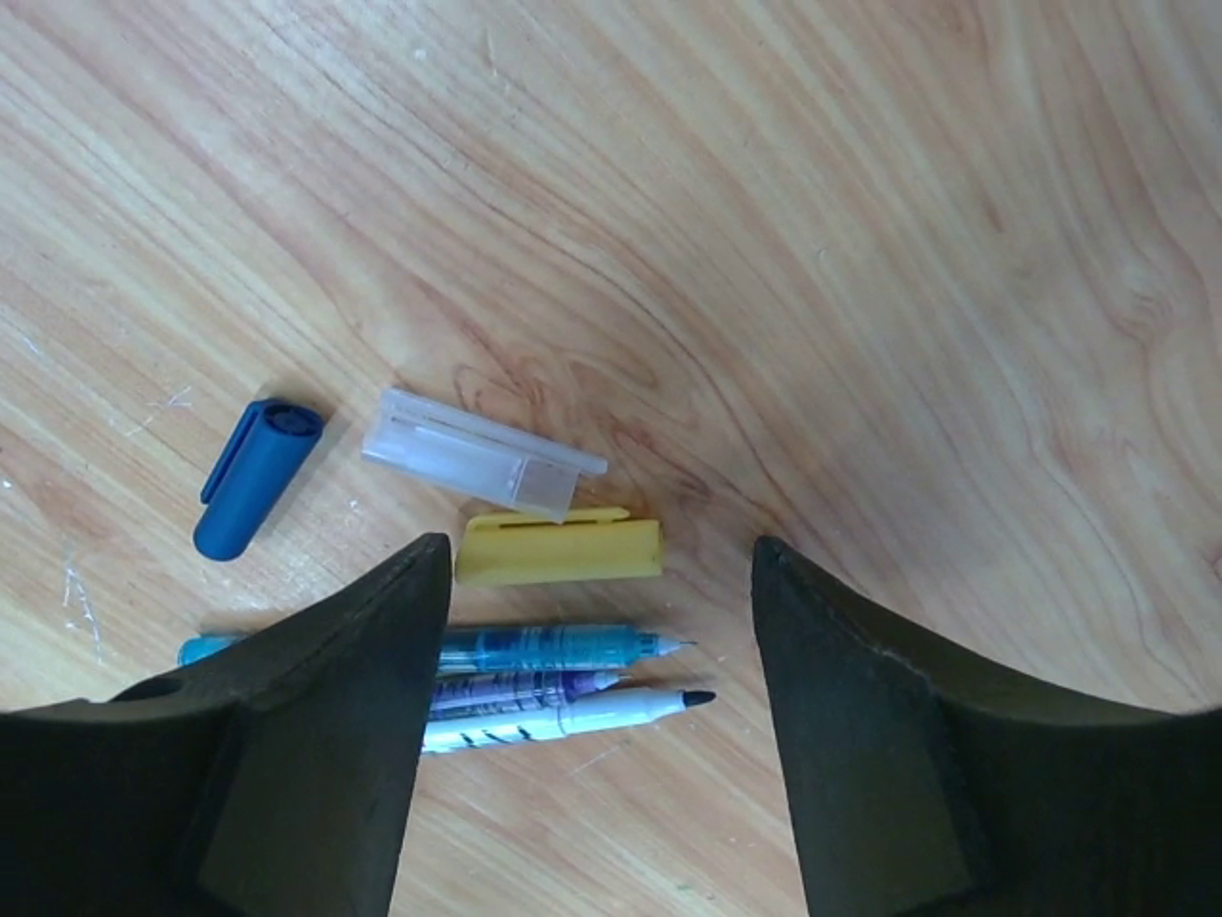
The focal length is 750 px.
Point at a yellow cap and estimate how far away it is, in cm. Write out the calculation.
Position in the image: (510, 549)
Edge pixels: (459, 551), (661, 541)
Apparent size = √((661 - 459)² + (551 - 541)²) = 202 px
Actual size ≈ 4.1 cm
Depth = focal length · actual size / apparent size = 750 · 4.1 / 202 = 15.2 cm
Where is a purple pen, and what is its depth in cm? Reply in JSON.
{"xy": [468, 696], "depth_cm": 17.4}
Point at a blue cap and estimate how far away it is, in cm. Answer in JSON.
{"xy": [277, 430], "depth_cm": 13.6}
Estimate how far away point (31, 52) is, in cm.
11.6
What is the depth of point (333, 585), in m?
0.169
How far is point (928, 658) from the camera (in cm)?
8.7
